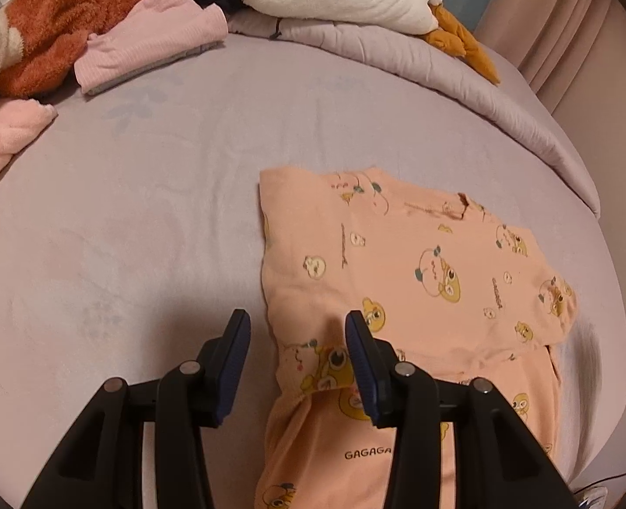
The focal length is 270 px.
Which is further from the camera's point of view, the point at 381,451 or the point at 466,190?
the point at 466,190

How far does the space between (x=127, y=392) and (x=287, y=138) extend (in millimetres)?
238

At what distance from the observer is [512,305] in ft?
0.666

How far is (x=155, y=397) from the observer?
63 millimetres

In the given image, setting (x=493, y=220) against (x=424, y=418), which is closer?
(x=424, y=418)

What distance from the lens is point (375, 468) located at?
0.386 feet

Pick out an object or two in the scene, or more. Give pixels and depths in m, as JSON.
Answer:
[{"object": "peach cartoon-print garment", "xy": [410, 279], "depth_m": 0.189}]

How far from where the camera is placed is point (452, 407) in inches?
2.52

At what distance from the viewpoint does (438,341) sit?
6.71 inches

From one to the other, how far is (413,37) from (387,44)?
0.187 m

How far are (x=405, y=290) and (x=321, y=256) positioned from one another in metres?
0.074

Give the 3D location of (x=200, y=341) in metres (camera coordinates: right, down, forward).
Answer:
(-0.065, 0.050, 0.140)

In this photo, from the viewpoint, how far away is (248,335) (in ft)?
0.362

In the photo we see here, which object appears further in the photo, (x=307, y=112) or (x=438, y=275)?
(x=307, y=112)

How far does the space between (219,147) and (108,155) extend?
11.1cm

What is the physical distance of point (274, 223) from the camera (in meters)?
0.162

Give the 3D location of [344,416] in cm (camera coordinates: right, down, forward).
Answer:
(1.8, 9.0, 12.9)

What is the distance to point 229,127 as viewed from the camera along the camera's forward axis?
22.8 cm
